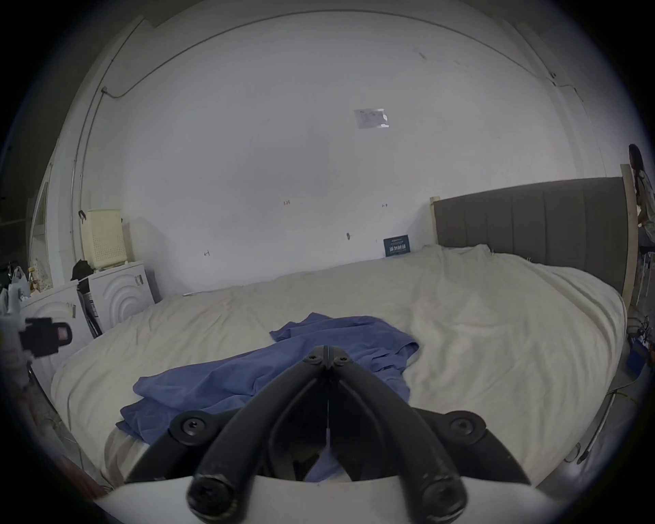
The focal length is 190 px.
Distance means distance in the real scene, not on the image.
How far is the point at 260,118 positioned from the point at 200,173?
580 millimetres

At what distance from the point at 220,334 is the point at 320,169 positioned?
105.9 centimetres

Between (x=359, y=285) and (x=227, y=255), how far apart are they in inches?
36.69

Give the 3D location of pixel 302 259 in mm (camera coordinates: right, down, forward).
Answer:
(-156, -18, 1221)

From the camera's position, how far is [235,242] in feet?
3.914

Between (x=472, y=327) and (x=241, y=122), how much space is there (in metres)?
1.624

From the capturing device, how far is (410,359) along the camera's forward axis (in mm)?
294

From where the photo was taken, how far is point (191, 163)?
1087 mm

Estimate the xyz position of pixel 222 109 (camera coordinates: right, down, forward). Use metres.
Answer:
(-0.789, -1.156, 1.022)

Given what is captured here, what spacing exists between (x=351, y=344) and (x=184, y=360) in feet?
1.390

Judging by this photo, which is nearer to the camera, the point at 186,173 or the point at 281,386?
the point at 281,386

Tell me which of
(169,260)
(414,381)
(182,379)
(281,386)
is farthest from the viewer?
(169,260)

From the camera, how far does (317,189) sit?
1.156 metres

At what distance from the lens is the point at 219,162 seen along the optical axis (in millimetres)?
1098

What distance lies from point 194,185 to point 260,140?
56.9cm

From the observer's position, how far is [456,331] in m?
0.321

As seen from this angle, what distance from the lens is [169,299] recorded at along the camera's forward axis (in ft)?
3.443

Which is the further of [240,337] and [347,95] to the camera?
[347,95]

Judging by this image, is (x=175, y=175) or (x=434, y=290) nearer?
(x=434, y=290)

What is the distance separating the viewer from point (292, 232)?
1194mm

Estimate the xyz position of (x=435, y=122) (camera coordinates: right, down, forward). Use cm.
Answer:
(83.3, -107.5, 108.0)

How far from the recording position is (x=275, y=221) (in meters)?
1.180

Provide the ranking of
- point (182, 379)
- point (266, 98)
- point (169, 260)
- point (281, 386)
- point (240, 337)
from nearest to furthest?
1. point (281, 386)
2. point (182, 379)
3. point (240, 337)
4. point (266, 98)
5. point (169, 260)
